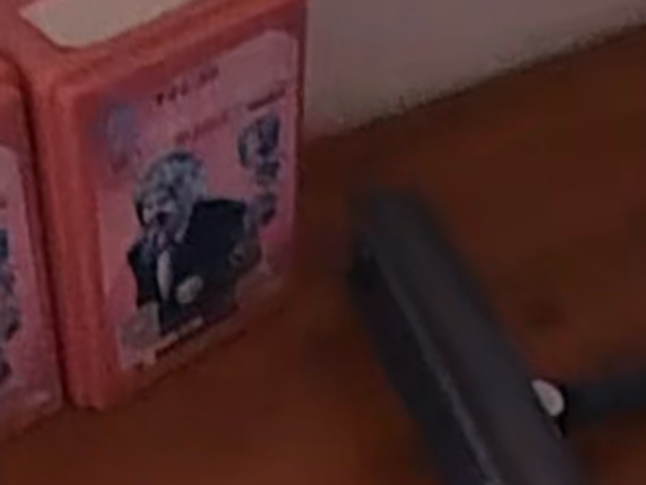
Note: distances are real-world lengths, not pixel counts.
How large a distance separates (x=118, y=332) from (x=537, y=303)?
252mm

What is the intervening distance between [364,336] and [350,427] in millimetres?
48

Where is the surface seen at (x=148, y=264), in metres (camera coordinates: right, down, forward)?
(-0.083, 0.010, 0.700)

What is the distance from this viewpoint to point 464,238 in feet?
2.788

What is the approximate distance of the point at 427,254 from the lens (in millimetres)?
810

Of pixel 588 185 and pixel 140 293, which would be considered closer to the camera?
pixel 140 293

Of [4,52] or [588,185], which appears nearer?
[4,52]

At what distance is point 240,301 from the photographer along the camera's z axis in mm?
776

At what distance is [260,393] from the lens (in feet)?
2.490

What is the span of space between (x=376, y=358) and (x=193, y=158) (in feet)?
0.496

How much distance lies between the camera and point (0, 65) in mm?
616

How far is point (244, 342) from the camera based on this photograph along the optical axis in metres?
0.770

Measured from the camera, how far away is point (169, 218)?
0.688 metres

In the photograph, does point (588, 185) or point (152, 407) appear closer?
point (152, 407)

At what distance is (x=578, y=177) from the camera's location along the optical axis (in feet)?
2.892

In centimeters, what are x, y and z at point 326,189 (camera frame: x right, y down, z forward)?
(0.2, -3.0, 83.2)

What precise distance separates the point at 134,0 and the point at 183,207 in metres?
0.099

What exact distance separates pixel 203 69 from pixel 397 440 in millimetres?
218

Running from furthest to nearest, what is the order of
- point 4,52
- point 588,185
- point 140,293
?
point 588,185
point 140,293
point 4,52

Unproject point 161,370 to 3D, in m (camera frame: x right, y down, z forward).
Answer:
(-0.082, 0.065, 0.752)

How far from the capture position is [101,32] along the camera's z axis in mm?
650

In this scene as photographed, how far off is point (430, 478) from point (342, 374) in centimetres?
7.7

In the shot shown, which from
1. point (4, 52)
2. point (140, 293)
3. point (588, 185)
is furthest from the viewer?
point (588, 185)
